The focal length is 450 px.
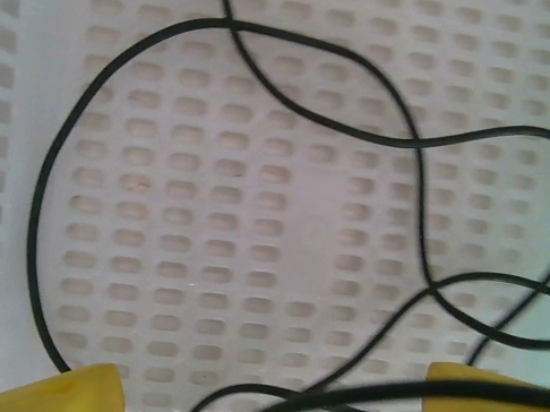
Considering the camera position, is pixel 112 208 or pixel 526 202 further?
pixel 526 202

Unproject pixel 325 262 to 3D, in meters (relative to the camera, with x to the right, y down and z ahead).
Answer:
(0.018, 0.020, 0.158)

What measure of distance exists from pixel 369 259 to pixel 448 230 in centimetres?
3.1

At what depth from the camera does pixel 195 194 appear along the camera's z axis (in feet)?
0.493

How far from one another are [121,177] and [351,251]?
0.272 ft

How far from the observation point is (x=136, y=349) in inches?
5.92

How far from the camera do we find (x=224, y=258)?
153 millimetres

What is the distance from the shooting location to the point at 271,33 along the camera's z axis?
0.490 feet

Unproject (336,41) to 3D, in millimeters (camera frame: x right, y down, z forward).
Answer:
(21, -56, 154)

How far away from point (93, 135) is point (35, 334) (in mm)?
69

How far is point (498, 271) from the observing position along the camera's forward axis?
16.7cm

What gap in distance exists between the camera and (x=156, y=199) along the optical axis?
0.487 ft

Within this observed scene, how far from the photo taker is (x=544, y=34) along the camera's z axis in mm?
164

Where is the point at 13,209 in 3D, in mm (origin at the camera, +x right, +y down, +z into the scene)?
(-81, 1, 135)

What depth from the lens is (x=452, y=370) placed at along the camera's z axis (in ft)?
0.278

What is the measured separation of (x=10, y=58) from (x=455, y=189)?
0.494 feet

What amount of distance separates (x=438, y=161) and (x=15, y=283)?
0.490 ft

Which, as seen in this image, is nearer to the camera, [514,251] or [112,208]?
[112,208]

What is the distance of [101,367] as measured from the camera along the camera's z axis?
86 mm

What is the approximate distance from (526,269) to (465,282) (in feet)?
0.082
